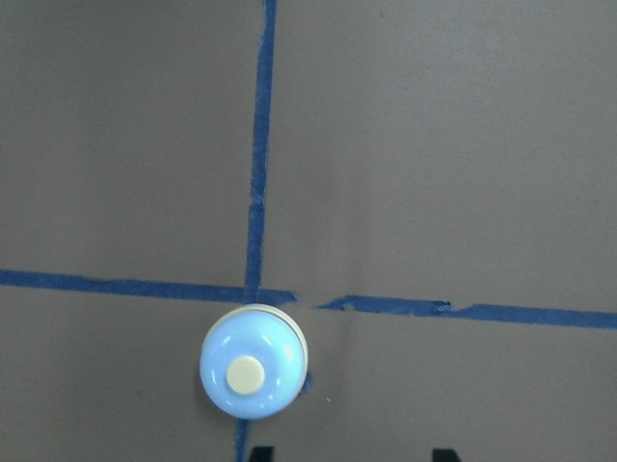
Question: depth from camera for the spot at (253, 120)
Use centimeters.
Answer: roughly 29.0 centimeters

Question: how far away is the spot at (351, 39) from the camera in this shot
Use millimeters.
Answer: roughly 290 millimeters

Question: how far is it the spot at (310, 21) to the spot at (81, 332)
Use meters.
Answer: roughly 0.250 meters

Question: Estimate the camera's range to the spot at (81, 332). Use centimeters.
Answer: roughly 28.5 centimeters

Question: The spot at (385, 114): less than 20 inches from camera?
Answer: yep

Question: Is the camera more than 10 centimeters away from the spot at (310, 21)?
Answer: yep

